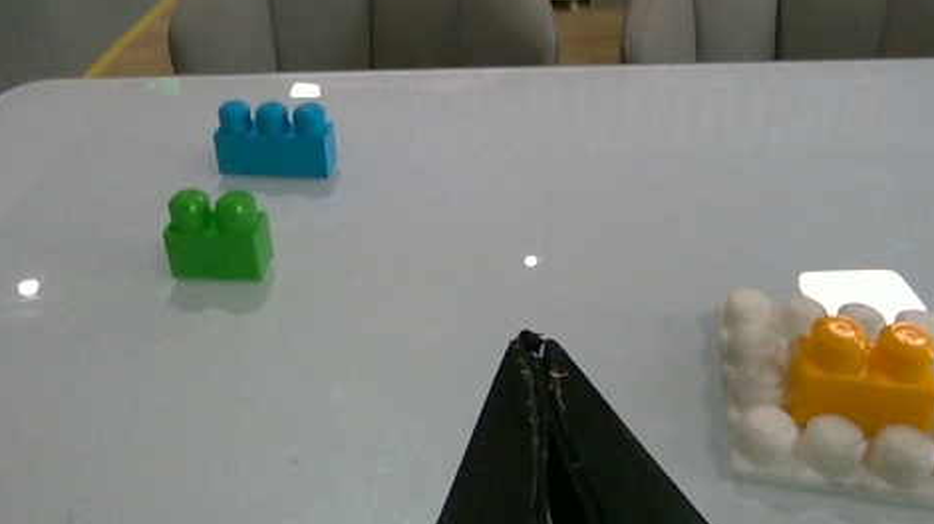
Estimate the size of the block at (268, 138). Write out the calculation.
True span ≈ 10.2 cm
Endpoints: (213, 136), (334, 142)
Apparent span = √((334 − 213)² + (142 − 136)²) = 121 px
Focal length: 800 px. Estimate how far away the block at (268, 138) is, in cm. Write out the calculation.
Depth = focal length × true span / apparent span = 800 × 10.2 / 121 = 67.4 cm
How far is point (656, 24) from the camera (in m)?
0.970
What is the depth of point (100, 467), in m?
0.409
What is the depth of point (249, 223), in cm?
52.5
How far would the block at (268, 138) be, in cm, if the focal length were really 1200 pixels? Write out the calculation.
Depth = focal length × true span / apparent span = 1200 × 10.2 / 121 = 101.2 cm
